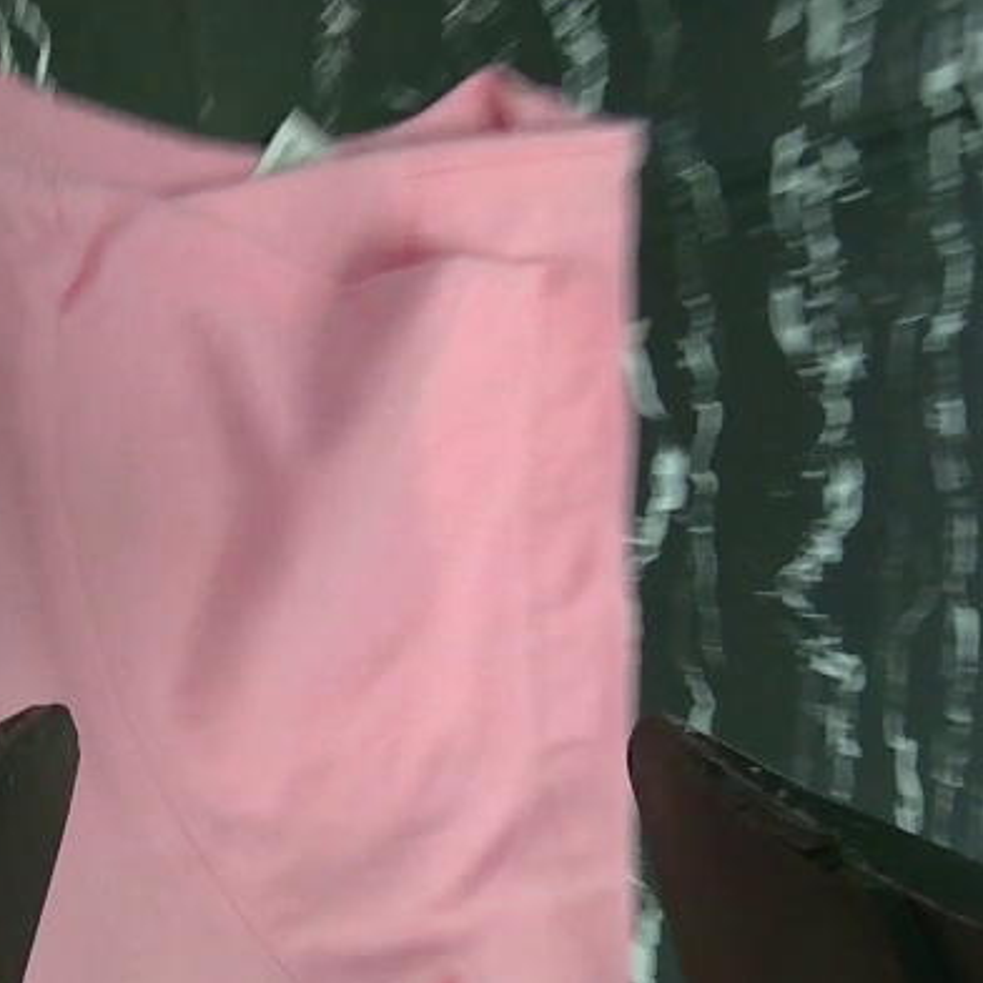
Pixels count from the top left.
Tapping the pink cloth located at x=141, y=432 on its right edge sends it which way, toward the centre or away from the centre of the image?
away from the centre
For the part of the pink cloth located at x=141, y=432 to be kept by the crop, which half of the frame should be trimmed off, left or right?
right
